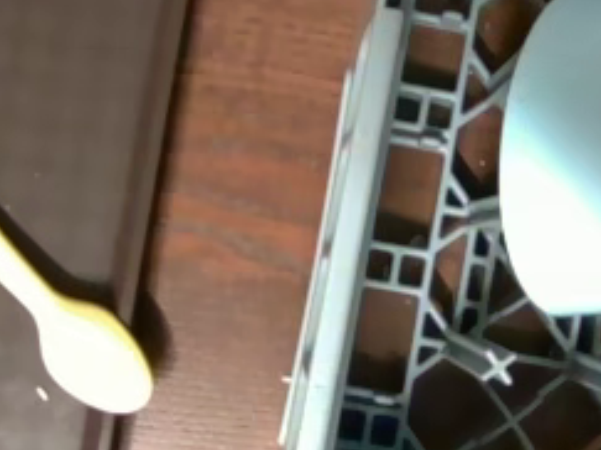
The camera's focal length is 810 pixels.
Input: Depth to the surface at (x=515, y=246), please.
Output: 24.9 cm.
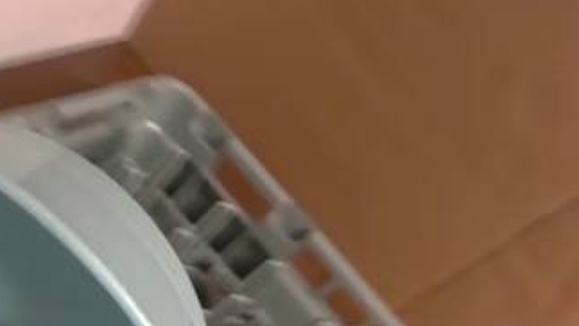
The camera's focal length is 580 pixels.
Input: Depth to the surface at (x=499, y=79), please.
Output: 50.4 cm.
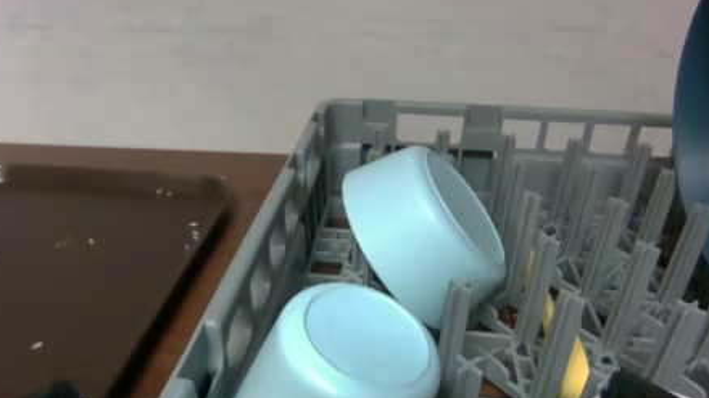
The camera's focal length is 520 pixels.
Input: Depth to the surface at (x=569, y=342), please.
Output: 26.2 cm.
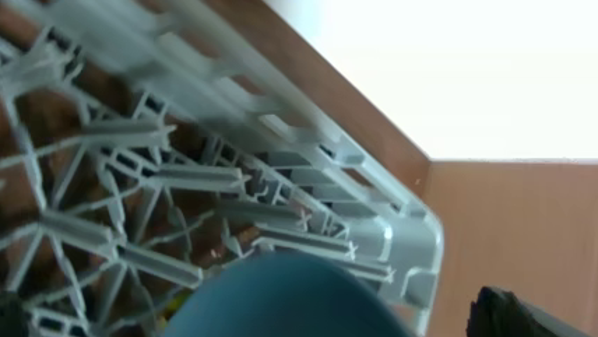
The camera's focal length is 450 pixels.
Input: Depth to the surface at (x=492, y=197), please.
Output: 51.7 cm.
